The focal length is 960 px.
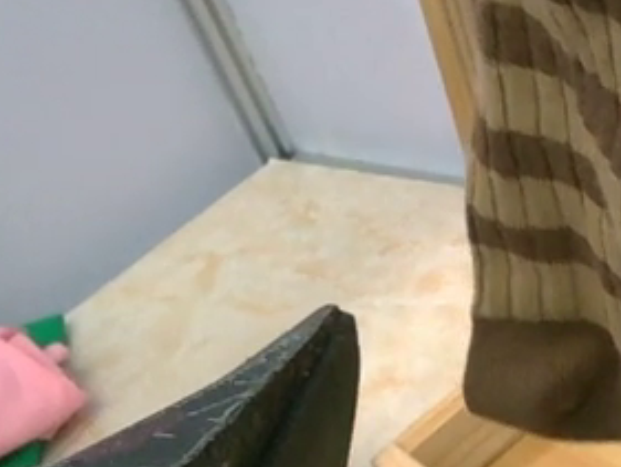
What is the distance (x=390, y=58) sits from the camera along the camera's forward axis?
2.780 feet

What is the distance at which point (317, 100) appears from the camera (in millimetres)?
966

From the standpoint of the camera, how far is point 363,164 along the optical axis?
94.4cm

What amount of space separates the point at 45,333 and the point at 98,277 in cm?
13.3

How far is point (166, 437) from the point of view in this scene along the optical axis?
9.9 centimetres

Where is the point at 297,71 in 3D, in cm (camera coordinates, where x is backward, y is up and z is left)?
(-96.5, 15.9, 0.8)

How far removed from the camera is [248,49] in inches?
39.62

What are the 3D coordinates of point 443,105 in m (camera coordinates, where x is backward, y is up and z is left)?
(-0.828, 0.111, -0.116)

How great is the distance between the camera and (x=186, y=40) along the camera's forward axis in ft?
3.29

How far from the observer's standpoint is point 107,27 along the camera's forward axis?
952 mm

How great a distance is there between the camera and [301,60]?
951 millimetres

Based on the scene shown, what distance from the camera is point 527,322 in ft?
0.65

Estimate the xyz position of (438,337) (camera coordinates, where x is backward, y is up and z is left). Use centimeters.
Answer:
(-66.1, -7.2, -9.0)
